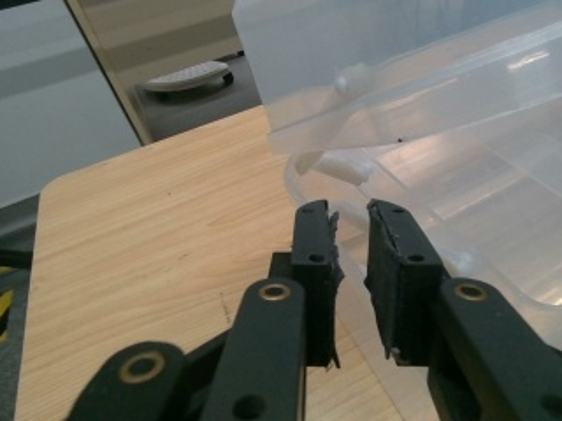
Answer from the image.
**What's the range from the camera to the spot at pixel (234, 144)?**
Maybe 45cm.

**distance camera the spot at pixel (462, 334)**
The spot at pixel (462, 334) sits about 6cm away.

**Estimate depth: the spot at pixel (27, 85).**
Maybe 121cm.

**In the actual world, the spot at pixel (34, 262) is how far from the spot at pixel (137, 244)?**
Just about 10cm.

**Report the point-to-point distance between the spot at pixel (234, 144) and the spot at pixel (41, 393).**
Best guess: 29cm.

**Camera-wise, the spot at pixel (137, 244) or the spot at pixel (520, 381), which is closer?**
Pretty sure it's the spot at pixel (520, 381).

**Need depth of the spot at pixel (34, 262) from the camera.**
Approximately 37cm.

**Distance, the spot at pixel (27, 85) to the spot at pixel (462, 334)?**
About 145cm apart.

